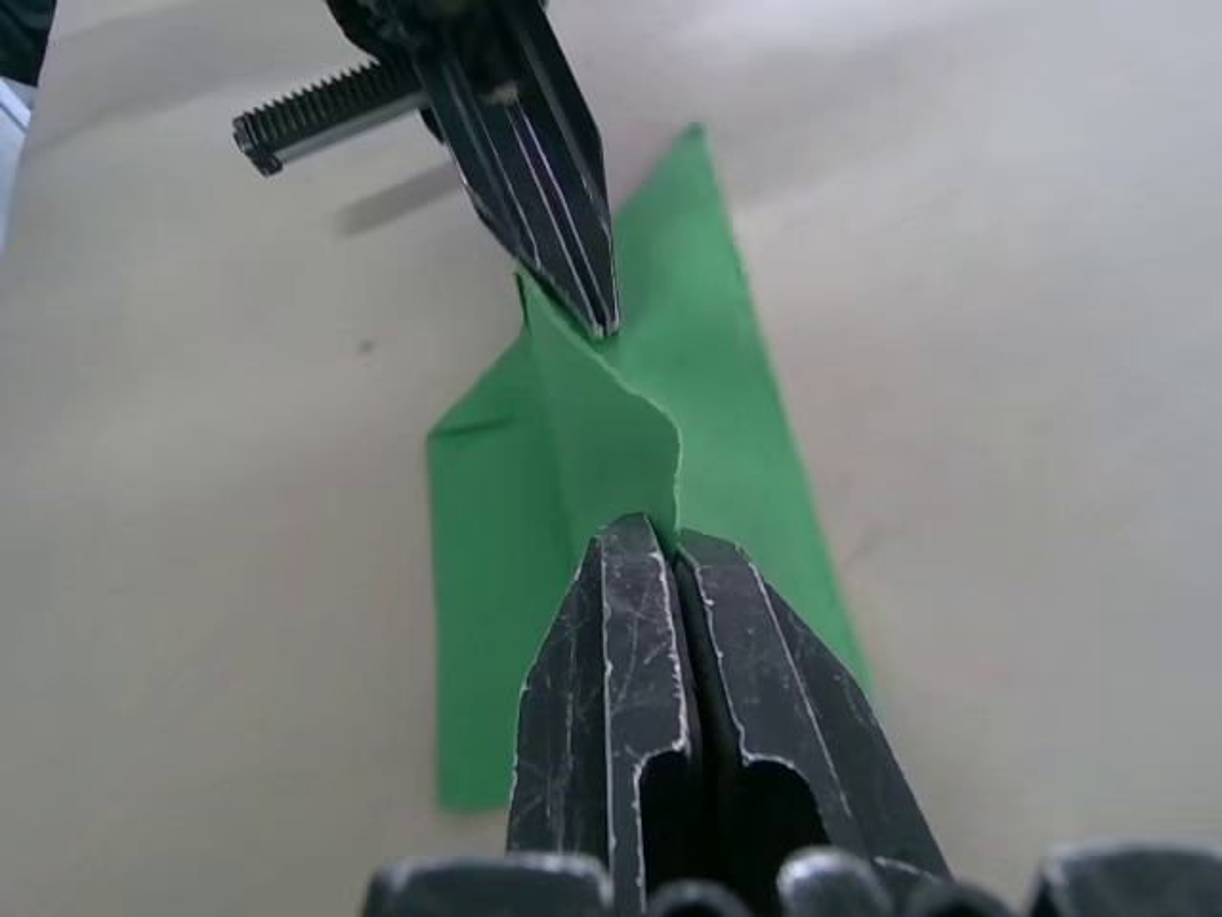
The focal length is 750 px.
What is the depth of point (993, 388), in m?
0.140
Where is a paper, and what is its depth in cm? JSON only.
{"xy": [659, 419], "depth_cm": 11.4}
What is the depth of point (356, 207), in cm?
20.6
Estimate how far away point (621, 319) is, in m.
0.159
